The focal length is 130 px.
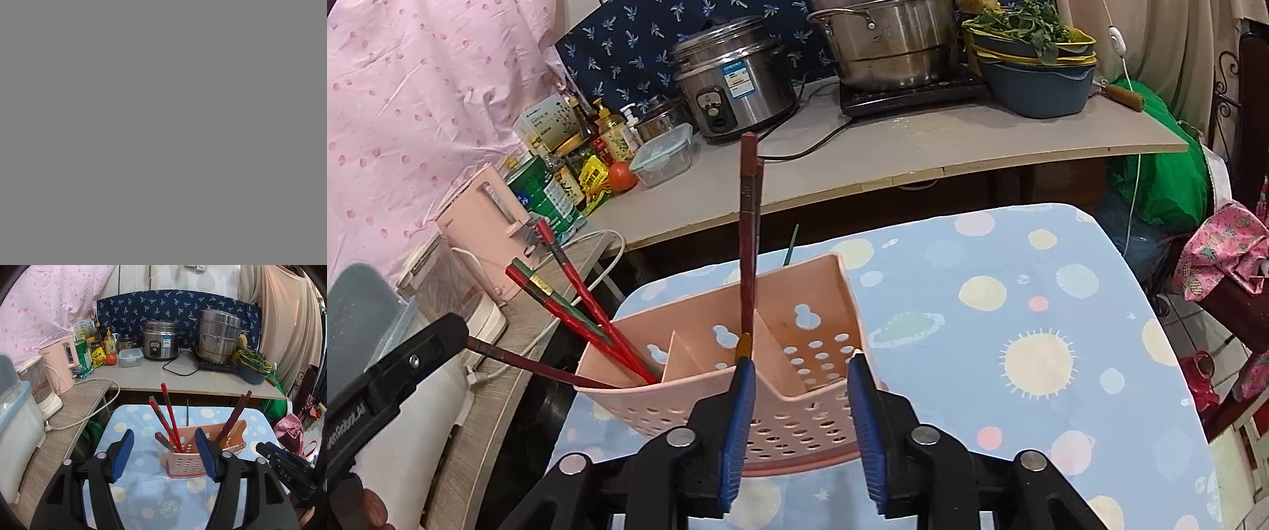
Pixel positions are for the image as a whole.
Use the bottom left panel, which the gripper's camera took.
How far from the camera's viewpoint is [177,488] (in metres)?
0.255

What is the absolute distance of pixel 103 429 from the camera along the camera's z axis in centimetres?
60.7

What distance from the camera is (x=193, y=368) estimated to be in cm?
73.4

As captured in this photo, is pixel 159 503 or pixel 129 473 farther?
pixel 129 473

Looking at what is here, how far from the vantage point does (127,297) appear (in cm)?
74.2

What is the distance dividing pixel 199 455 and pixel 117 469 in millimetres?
168

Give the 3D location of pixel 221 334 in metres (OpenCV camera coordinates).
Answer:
(0.321, -0.347, 0.576)

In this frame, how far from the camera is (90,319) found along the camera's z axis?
0.785 metres

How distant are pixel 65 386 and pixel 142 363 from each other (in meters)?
0.476

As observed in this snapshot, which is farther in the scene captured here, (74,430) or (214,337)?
(214,337)

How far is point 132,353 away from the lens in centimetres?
74.8

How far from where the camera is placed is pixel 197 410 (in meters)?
0.496

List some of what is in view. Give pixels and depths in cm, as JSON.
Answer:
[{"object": "tabletop", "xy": [147, 499], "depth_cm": 23.0}, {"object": "pink perforated utensil holder", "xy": [188, 464], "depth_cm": 22.5}]

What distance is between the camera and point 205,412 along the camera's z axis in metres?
0.482

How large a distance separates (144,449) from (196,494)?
201 mm

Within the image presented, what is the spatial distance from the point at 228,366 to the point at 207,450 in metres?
0.752

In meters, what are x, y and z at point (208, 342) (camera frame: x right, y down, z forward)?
(0.252, -0.311, 0.636)

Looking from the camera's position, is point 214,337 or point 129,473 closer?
point 129,473
